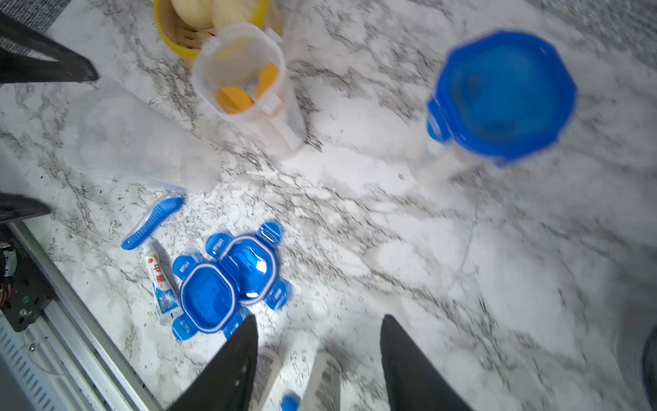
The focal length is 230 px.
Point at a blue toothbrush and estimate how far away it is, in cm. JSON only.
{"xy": [169, 203], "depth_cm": 32.7}
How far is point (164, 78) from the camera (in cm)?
37.6
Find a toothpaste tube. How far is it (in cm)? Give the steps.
Position in the image: (167, 304)
Endpoints: (146, 244), (172, 320)
Span in pixels = √((172 − 146)² + (320 − 244)²) = 80 px
Actual span ≈ 10.5 cm
Depth = focal length × actual span ÷ span in pixels = 230 × 10.5 ÷ 80 = 30.2 cm
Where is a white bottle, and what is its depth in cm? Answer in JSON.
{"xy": [322, 391], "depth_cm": 21.5}
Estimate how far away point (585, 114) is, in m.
0.285
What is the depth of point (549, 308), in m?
0.264
